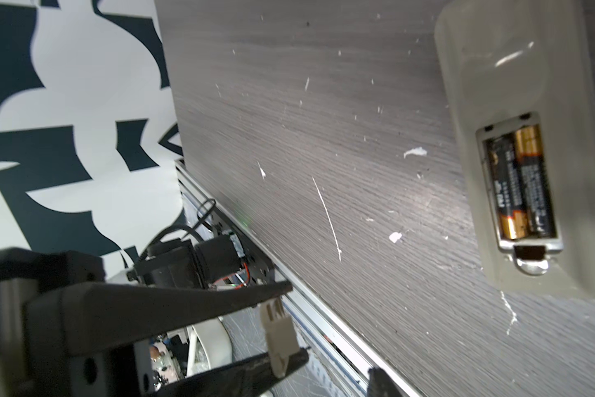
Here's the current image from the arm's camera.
Question: With the pale battery cover @ x=278, y=341 as reference, answer right or left: where is the remote control @ x=511, y=57 in the image?
Answer: Right

Question: Going by the photo, to move the aluminium rail @ x=361, y=358 to where the remote control @ x=511, y=57 is, would you go right or left?
Answer: Right

Question: With respect to the camera, is the remote control @ x=511, y=57 moved farther or closer when it's brought to the aluminium rail @ x=361, y=358?
Answer: Farther

Question: On screen, relative to the aluminium rail @ x=361, y=358, is the remote control @ x=511, y=57 up or down?
Answer: Up

Question: Relative to where the aluminium rail @ x=361, y=358 is, is the pale battery cover @ x=278, y=341 closer to the lens or farther from it?
Answer: Closer

Question: Hey, in this wrist-cam shot, is the pale battery cover @ x=278, y=341 down or up from the remote control @ x=511, y=57?
Answer: Down

